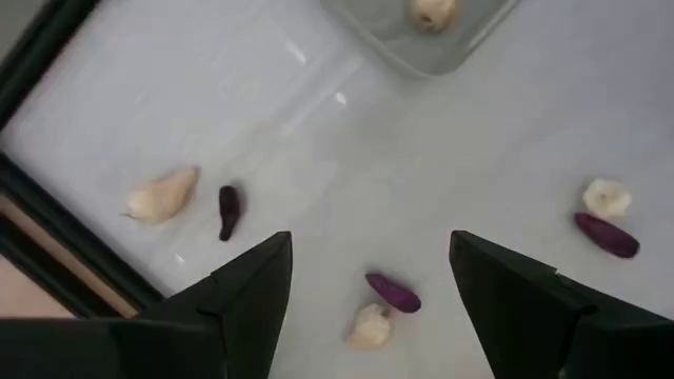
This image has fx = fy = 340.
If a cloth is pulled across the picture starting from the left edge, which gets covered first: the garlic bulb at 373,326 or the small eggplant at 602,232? the garlic bulb
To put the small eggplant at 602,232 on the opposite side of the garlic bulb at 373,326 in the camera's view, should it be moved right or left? left
